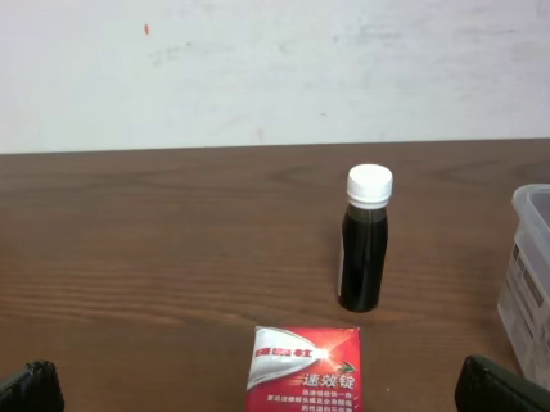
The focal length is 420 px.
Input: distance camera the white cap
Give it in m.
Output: Around 0.274 metres
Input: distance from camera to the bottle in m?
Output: Around 0.289 metres
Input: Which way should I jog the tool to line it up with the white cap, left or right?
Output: Right
